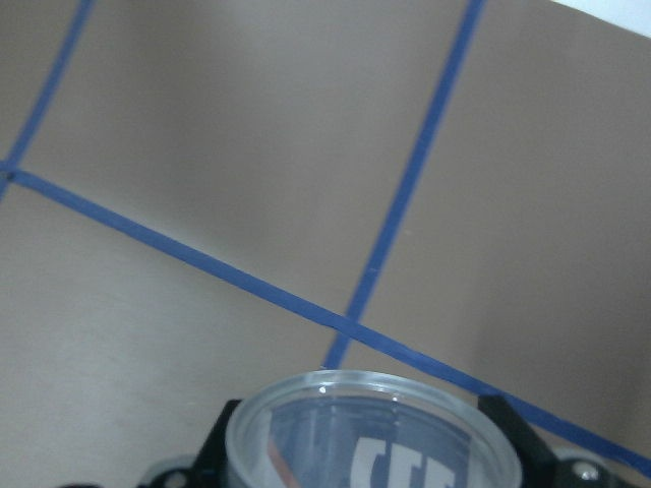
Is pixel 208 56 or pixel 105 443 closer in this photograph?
pixel 105 443

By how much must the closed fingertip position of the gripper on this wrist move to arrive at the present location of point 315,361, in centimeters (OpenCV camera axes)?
(-1.9, 1.2, 12.3)

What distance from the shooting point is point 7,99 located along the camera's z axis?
1.030ft

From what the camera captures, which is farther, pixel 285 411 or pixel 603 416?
pixel 603 416

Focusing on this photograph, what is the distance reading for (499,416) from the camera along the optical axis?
135 millimetres

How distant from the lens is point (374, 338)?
282 mm

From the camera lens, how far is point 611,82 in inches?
11.37

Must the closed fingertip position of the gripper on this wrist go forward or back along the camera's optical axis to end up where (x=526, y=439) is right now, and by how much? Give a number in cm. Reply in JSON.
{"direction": "back", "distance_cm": 4.0}

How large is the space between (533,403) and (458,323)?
0.203 ft

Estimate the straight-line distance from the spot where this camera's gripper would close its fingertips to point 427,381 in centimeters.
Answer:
12.8

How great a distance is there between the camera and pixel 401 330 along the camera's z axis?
0.282 m

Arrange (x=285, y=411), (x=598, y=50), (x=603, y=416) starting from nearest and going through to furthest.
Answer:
(x=285, y=411), (x=603, y=416), (x=598, y=50)

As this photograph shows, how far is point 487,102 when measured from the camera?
0.293 meters

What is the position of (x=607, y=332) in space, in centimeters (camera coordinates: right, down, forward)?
(16.4, 5.1, 27.5)

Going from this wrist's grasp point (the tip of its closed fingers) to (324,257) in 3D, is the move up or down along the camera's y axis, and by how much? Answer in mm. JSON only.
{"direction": "up", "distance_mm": 50}

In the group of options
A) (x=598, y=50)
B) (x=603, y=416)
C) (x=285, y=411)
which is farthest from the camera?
(x=598, y=50)

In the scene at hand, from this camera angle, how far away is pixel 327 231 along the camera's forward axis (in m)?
0.291

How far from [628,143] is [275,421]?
0.269 metres

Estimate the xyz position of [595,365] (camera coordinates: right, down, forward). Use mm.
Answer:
(156, 70, 273)

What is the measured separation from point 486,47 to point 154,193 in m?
0.230

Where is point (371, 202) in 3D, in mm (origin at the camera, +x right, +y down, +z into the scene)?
(28, -26, 291)

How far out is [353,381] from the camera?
0.162 meters

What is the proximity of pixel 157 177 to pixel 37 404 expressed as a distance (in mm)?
159

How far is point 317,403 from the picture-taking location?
153 millimetres

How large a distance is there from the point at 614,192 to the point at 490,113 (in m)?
0.088

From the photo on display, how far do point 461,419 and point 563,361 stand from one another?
14.2 cm
